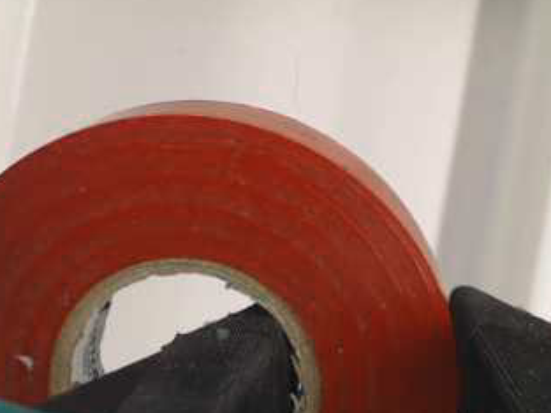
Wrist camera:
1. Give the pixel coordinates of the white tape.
No white tape in view, so I can't say.
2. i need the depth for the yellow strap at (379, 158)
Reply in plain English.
I don't see any yellow strap in this image.
3. What's the camera depth reading for the surface at (335, 202)? Reply in plain English.
Relative to the camera, the surface at (335, 202) sits at a depth of 14.1 cm.
4. At which pixel can you see the tape, and how far away, in cm?
(161, 195), 14.3 cm
